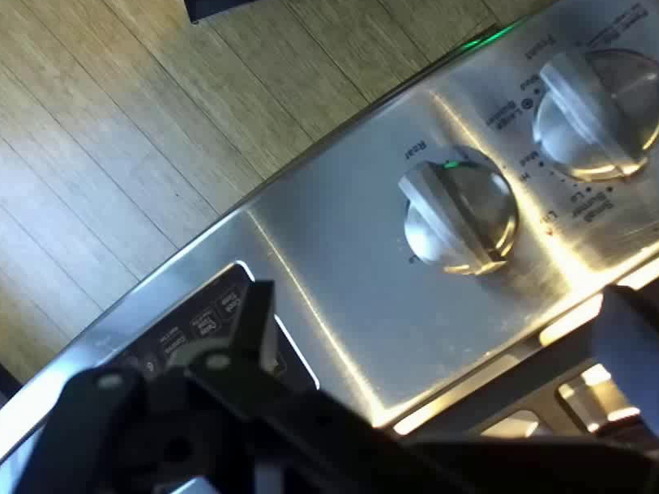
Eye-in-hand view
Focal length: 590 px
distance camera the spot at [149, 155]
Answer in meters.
1.347 meters.
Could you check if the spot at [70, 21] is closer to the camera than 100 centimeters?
No.
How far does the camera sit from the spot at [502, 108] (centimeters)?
24.1 centimeters.
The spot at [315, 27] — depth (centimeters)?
116.4 centimeters.
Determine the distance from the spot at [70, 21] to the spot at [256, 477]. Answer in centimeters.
141.5 centimeters.
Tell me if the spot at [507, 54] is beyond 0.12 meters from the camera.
Yes.
